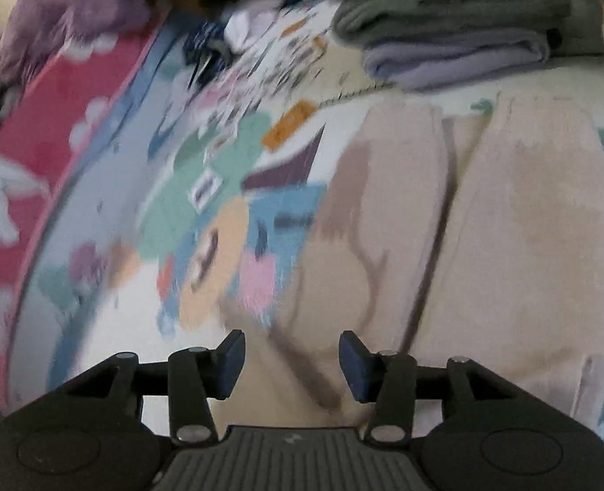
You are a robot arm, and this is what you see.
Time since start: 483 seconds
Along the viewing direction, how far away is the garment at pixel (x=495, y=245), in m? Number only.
0.169
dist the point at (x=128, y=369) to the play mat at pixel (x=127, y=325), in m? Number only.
0.456
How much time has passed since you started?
483 seconds
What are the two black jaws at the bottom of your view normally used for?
They are used for gripping and picking up objects.
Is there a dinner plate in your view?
No, there isn't.
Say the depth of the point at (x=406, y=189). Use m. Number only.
0.221
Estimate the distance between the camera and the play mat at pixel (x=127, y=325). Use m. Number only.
0.458
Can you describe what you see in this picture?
A black gripper is in front of a beige piece of clothing spread on a colorful cartoon-patterned surface, with folded grey and purplish fabrics behind it and a pink-and-white patterned cloth to the left.
